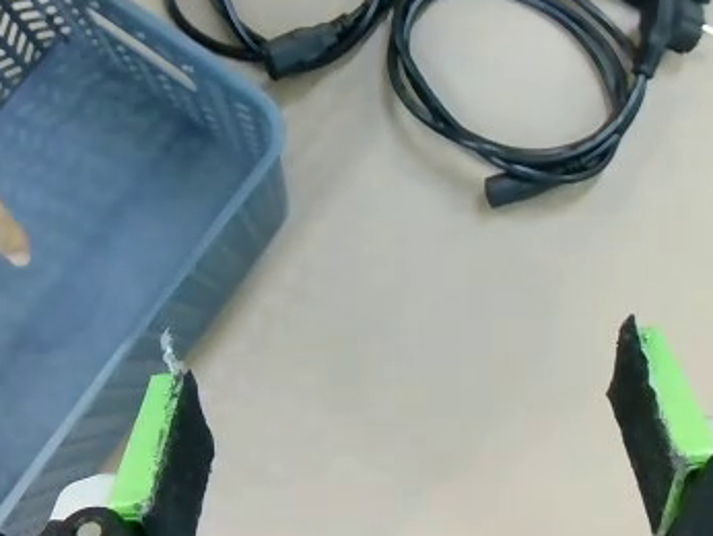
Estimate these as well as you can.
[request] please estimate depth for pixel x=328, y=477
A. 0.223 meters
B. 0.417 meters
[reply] B.
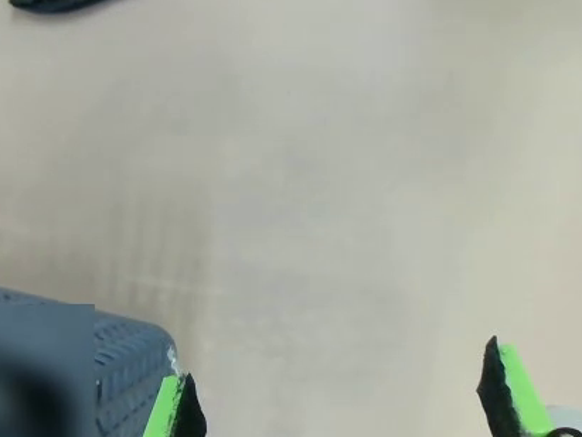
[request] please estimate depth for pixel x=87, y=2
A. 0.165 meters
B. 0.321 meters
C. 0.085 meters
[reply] B.
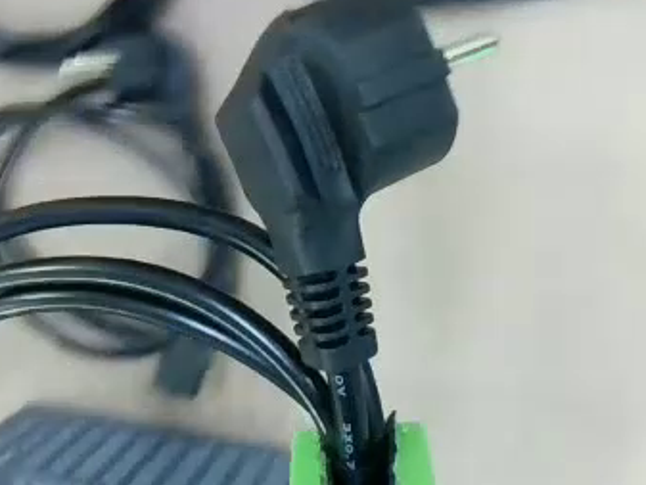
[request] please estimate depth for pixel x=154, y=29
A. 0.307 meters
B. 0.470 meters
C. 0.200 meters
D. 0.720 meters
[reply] A.
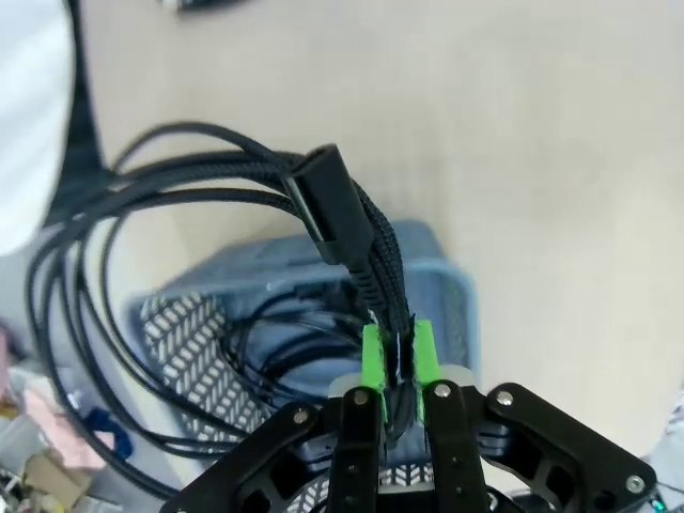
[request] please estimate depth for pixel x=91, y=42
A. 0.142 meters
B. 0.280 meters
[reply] B.
